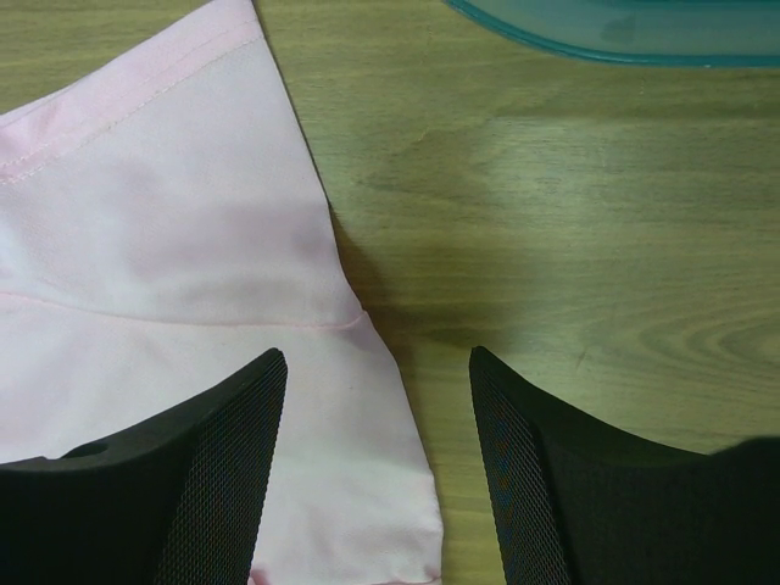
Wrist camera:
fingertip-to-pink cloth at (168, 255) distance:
10.3 cm
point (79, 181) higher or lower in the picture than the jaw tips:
higher
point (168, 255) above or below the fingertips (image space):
above
